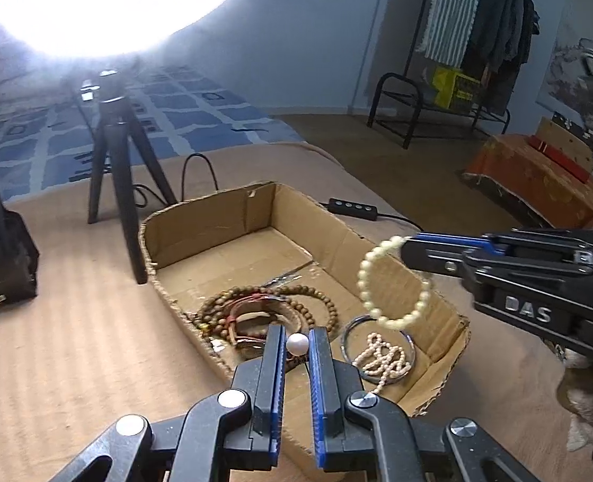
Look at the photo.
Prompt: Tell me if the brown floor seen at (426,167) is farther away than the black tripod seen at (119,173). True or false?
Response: True.

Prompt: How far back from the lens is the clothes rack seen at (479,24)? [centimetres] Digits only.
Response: 154.0

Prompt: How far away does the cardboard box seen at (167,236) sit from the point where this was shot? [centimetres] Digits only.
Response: 29.9

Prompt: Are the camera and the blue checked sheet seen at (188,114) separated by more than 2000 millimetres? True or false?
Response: False.

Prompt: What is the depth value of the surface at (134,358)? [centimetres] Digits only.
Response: 23.1

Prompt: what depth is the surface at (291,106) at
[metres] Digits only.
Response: 1.842

